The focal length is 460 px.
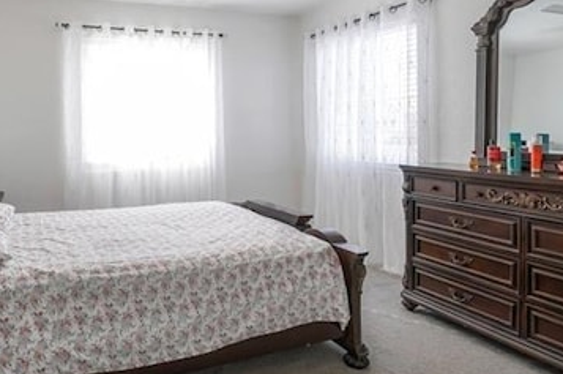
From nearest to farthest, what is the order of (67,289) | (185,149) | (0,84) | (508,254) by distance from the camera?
(67,289) < (508,254) < (0,84) < (185,149)

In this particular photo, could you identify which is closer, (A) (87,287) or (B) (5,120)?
(A) (87,287)

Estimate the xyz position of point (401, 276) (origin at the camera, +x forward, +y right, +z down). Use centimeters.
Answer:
(429, 102, 77)

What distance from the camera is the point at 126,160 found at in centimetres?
455

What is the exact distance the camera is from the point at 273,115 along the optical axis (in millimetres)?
5495

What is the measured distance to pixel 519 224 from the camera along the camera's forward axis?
9.17 feet

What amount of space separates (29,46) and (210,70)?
1.83 m

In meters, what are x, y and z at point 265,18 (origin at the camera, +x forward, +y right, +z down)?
(5.29, -0.19, -1.98)

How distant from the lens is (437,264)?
130 inches

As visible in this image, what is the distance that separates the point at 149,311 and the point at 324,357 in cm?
113

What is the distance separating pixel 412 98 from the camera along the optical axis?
4037 millimetres

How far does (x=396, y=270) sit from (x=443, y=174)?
143cm

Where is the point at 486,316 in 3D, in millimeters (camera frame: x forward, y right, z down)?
(3023, 1201, 757)

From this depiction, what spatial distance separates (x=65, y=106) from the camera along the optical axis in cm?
422

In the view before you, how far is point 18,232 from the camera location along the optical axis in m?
2.69

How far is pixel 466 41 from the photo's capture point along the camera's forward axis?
11.8 feet

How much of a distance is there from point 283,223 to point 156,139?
217 cm

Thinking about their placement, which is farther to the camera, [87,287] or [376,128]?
[376,128]

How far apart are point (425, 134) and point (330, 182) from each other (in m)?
1.30

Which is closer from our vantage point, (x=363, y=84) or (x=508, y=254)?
(x=508, y=254)

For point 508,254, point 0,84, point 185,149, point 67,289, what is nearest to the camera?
point 67,289

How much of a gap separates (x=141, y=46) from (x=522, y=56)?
10.9ft

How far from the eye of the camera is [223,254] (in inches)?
95.3
